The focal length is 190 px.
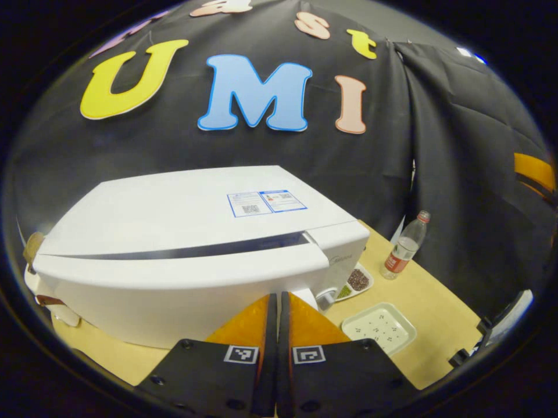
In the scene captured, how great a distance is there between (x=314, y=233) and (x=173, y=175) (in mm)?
280

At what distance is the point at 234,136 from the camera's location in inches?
19.54

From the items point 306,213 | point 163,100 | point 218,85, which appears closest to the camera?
point 306,213

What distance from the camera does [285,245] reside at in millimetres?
175

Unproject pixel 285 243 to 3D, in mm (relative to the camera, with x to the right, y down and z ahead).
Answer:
(6, 38, 174)

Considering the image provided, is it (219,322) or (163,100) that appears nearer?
(219,322)

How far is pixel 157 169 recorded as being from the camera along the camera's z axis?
42.7 cm

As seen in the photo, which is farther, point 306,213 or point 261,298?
point 306,213

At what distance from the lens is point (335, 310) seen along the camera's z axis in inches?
13.75

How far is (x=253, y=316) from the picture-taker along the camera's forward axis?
10.0 cm

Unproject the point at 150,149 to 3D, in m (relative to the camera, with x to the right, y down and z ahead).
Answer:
(-0.352, -0.187, 0.395)

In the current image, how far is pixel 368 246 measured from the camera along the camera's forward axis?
57.1 centimetres

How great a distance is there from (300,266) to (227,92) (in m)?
0.546

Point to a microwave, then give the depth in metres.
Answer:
(188, 231), 0.158 metres

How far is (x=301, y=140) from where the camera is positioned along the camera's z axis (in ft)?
1.920

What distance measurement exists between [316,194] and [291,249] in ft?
0.465

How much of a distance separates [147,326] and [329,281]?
0.727ft

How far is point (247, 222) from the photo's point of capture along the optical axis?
0.602 feet
